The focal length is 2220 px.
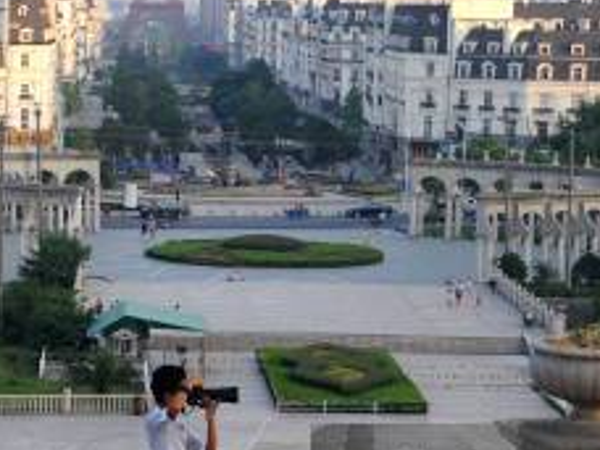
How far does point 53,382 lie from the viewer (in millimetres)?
43876

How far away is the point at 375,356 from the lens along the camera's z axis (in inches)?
1816

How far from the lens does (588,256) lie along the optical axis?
64.5 meters

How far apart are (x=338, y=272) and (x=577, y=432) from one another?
52904 millimetres

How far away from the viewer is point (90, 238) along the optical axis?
250ft

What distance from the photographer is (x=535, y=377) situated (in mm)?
13449

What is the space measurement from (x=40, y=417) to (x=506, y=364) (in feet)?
41.4

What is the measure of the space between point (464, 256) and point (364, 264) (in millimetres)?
5039

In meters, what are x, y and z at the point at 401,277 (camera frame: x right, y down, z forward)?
(2.96, 1.54, 65.17)

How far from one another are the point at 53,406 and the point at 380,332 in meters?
13.3

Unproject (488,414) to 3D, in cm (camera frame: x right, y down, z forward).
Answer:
(347, 350, 4117)

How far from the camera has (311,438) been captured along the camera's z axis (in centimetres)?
3590

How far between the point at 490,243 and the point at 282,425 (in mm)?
30350

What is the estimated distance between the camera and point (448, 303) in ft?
191

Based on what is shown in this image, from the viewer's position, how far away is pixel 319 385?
141 feet

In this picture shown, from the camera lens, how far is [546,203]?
230ft

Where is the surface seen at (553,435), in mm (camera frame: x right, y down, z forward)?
(1471, 1222, 12938)
